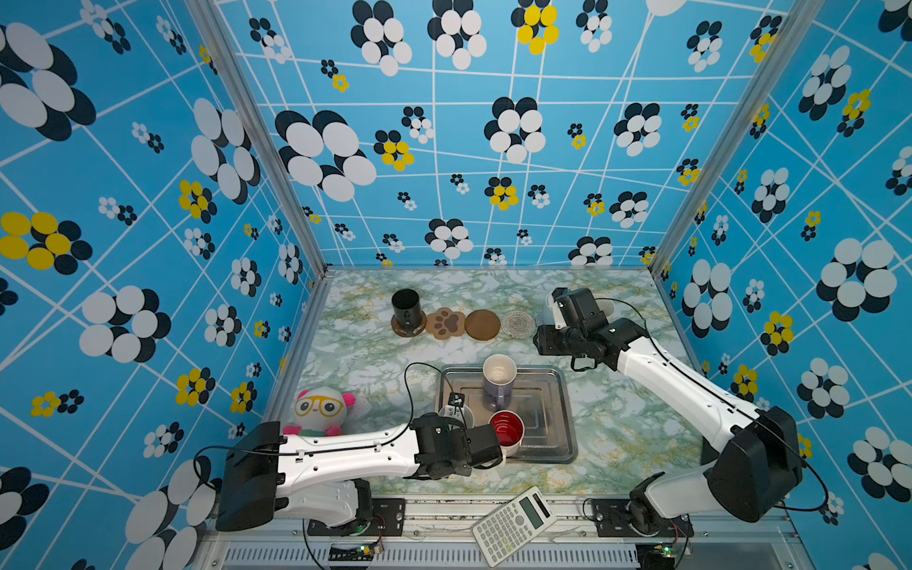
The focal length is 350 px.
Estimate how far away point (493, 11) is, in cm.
72.7
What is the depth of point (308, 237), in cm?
114.6
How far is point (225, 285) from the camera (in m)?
0.795
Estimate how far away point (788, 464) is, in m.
0.430
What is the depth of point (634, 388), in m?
0.942
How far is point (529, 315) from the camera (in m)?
1.096
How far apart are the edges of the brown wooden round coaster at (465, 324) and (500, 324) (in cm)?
10.9
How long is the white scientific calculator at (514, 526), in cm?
16.8
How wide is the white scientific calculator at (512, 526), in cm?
8.0
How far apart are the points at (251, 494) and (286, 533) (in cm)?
45.5
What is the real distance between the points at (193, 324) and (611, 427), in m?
0.973
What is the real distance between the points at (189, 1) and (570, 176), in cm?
92.8
